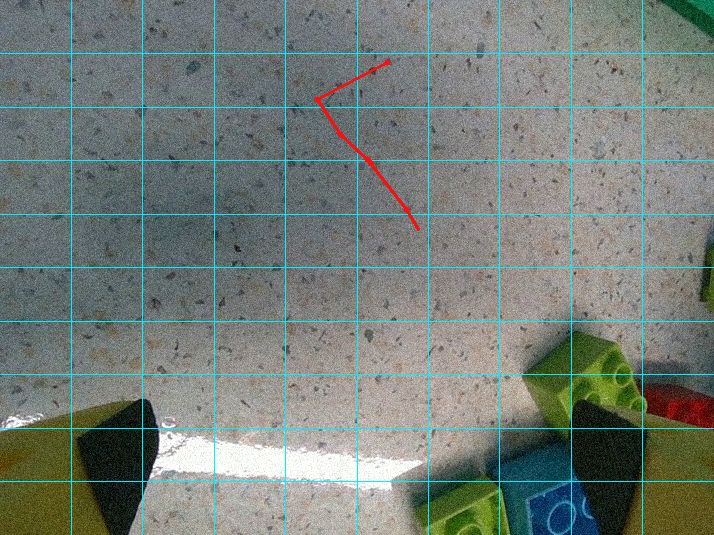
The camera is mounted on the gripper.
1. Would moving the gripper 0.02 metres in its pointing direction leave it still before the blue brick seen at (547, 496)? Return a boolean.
True
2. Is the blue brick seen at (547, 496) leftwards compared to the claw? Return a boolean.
False
